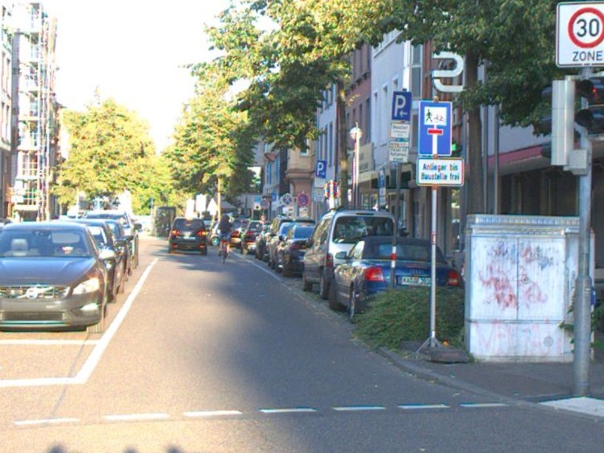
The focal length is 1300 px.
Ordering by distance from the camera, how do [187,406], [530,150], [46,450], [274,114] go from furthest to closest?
1. [274,114]
2. [530,150]
3. [187,406]
4. [46,450]

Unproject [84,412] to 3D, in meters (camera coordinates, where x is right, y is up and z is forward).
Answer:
(-1.70, -1.38, 10.13)

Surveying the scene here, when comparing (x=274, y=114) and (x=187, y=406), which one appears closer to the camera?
(x=187, y=406)

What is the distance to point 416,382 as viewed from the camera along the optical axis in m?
12.8

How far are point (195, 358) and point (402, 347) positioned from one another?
9.12ft

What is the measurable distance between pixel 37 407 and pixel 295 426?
216cm

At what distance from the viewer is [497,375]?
13.5 m

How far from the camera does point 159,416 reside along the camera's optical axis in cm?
1006

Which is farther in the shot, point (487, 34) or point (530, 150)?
point (530, 150)

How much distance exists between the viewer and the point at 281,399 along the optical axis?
11.4 m

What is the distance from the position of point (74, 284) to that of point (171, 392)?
583 centimetres

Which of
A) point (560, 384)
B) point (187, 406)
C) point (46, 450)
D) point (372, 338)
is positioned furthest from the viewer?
point (372, 338)

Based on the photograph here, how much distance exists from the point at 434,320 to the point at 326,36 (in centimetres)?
417

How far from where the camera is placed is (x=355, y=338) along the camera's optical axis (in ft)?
57.8

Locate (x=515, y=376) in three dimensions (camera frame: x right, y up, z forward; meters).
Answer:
(2.21, -1.47, 13.47)

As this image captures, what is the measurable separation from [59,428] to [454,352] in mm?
6774

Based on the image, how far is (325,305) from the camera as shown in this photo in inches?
922

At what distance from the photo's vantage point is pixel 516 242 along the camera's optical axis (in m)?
15.4

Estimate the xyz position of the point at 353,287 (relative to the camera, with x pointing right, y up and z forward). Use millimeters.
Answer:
(853, -956, 21619)

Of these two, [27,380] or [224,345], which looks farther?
[224,345]

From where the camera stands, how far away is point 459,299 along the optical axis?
17259mm

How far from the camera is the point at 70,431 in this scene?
30.3 feet

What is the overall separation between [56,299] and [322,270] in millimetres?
11268
